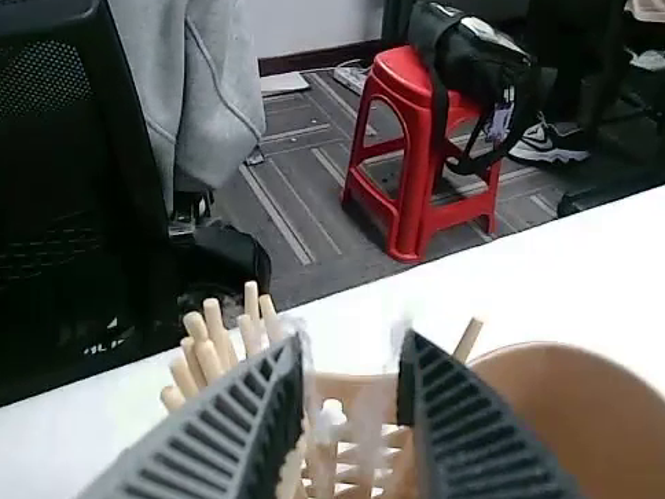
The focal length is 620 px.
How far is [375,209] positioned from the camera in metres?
1.48

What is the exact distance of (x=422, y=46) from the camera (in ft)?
4.12

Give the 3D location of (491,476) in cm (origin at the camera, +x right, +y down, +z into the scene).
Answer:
(2.2, 3.2, 8.9)

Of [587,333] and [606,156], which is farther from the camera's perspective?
[606,156]

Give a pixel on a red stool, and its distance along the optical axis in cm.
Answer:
(427, 143), 125.7 cm

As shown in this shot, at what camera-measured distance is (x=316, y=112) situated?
1.90 metres

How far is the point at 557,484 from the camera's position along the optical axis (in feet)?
0.28

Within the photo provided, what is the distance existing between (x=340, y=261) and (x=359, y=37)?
1.05m

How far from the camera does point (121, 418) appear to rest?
35.1cm

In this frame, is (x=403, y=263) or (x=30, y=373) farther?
(x=403, y=263)

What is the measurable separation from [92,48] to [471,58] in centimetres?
84.4

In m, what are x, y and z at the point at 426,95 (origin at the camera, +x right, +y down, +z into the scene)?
(0.182, -0.297, 1.200)

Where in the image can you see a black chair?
(22, 178)

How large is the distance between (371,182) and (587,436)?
1.30 m

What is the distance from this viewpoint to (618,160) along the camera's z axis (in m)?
1.73

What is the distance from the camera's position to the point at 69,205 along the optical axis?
57.5 cm

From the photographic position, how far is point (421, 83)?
122.3 cm

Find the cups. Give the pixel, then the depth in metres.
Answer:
[585, 437], 0.216 metres

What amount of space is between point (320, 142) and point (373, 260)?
46.9 cm

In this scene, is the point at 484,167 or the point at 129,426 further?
the point at 484,167
